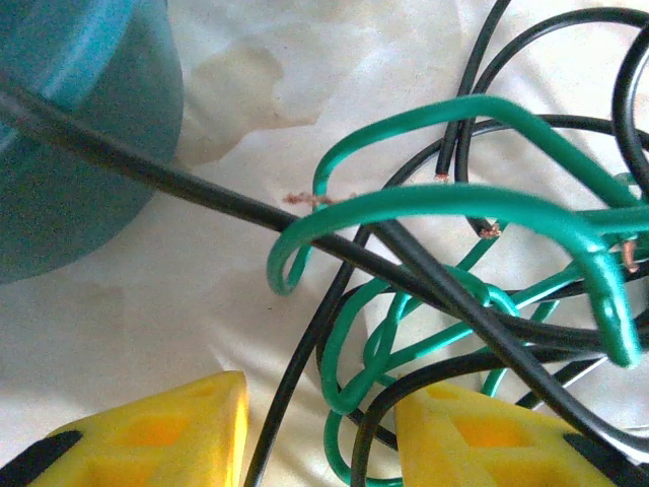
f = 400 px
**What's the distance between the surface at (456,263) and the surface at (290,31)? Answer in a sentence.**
It comes to 76 mm.

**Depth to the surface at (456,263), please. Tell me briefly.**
Estimated at 103 mm.

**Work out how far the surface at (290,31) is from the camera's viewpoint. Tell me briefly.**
107 mm.

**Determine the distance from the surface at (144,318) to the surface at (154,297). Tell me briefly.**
roughly 5 mm

